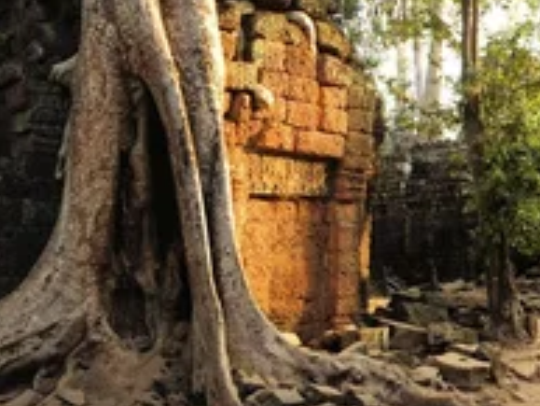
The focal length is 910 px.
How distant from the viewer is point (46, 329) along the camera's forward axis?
6274 millimetres

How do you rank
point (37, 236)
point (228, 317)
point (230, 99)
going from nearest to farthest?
1. point (228, 317)
2. point (230, 99)
3. point (37, 236)

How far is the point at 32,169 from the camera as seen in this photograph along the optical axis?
8.87 metres

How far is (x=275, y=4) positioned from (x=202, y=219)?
109 inches

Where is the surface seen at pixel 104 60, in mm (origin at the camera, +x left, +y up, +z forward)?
(1131, 999, 6692)

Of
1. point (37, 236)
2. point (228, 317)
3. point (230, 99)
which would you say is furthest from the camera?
point (37, 236)

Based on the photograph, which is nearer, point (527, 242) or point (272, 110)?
point (272, 110)

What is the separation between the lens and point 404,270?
696 inches

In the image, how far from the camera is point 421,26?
424 inches

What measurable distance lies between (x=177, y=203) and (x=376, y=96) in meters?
3.39

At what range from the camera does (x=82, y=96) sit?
675 cm

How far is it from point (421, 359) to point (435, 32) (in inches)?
173

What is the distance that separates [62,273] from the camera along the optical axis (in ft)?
21.2

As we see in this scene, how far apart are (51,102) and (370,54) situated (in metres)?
9.65

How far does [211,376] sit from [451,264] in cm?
1218

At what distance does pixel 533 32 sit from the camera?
9.66 meters

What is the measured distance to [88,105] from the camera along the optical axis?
6692 mm

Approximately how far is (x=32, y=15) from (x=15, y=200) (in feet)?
6.07

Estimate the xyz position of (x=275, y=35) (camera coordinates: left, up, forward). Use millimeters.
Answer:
(-71, 1447, 7989)

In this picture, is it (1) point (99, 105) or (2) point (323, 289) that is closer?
(1) point (99, 105)

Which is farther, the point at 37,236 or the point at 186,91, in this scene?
the point at 37,236

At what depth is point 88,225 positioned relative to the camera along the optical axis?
256 inches

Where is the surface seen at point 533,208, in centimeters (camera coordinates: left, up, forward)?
(-278, -5, 932)
